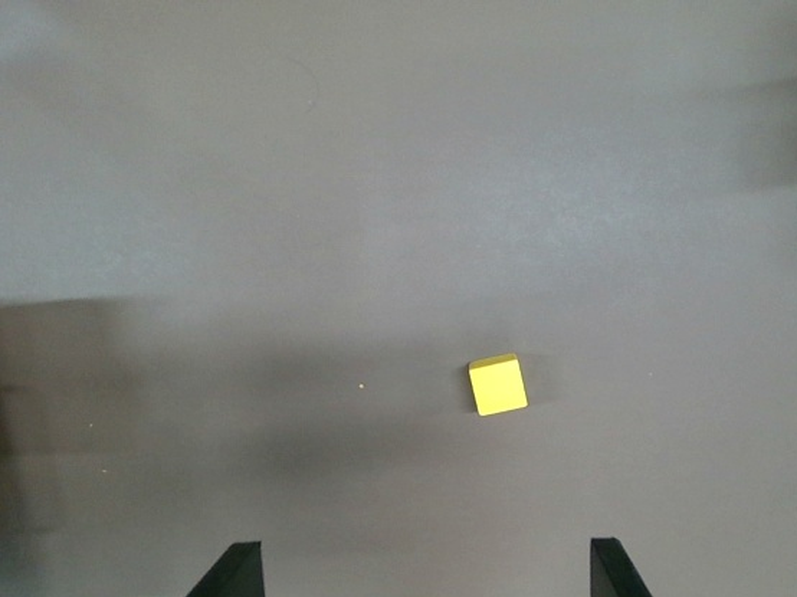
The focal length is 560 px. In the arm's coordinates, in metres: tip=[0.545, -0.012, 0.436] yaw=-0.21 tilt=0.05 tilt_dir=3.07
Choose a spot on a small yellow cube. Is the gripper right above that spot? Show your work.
Small yellow cube: pixel (497, 380)
Going straight down, the gripper lands at: (471, 352)
Error right in the picture ~ 0.027 m
Error up in the picture ~ -0.021 m
Picture right, in the arm's axes = (cos(yaw), sin(yaw)) = (cos(-0.21), sin(-0.21)) = (0.978, -0.208)
Picture up, in the arm's axes = (-sin(yaw), cos(yaw)) = (0.208, 0.978)
Move = error right * picture right + error up * picture up = 0.027 * (0.978, -0.208) + (-0.021) * (0.208, 0.978) = (0.022, -0.026) m
Target = tip + move = (0.545, -0.012) + (0.022, -0.026) = (0.567, -0.038) m
Distance to move = sqrt(0.022**2 + (-0.026)**2) = 0.034 m
Lined up (within 0.02 m)? 0.034 >= 0.02, so no
